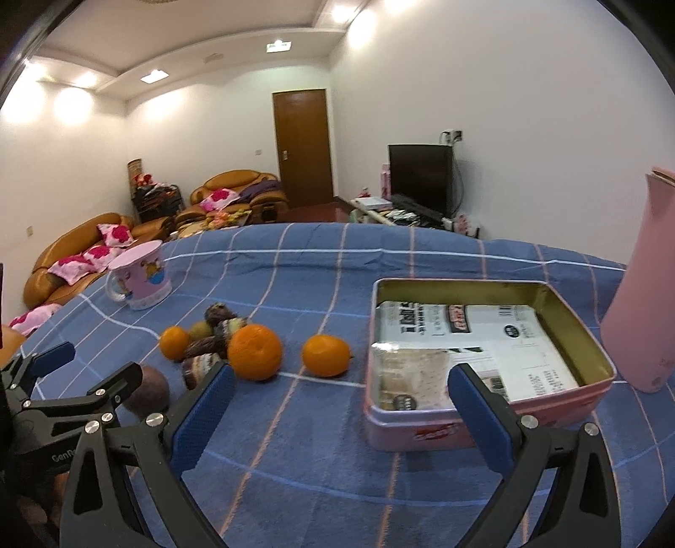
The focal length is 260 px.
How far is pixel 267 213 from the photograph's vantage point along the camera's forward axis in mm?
3131

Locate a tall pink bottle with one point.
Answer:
[641, 286]

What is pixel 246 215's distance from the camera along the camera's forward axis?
2229 millimetres

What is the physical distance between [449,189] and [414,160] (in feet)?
1.303

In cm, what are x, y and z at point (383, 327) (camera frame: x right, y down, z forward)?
(4.3, 3.7, 25.2)

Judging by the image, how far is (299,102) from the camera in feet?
11.239

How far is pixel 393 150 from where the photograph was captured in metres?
1.805

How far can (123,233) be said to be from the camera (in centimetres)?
220.1

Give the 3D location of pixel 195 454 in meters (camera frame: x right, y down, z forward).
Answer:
(-0.049, 0.055, 0.064)

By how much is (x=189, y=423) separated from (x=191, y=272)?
0.393 m

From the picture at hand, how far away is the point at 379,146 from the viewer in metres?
2.415

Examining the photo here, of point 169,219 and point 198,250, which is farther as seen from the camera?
point 169,219

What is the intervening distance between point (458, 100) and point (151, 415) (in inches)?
71.63

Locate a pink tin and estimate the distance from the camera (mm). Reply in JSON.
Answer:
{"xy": [490, 358], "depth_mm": 205}

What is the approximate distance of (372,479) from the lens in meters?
0.129

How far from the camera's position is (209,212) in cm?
297.5

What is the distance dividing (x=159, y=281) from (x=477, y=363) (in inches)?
17.04

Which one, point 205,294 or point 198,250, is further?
point 198,250

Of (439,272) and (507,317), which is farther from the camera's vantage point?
(439,272)

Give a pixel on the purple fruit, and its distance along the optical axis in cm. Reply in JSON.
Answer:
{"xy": [148, 390], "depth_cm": 15.2}
